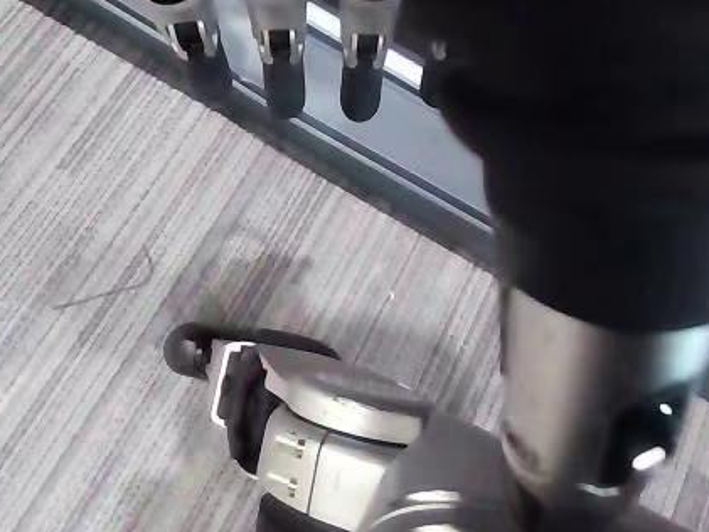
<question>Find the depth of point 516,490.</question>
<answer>114 mm</answer>
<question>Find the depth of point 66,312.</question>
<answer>519 mm</answer>
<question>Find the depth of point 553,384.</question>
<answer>88 mm</answer>
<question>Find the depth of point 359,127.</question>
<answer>456 mm</answer>
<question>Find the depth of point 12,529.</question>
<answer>484 mm</answer>
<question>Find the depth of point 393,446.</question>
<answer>234 mm</answer>
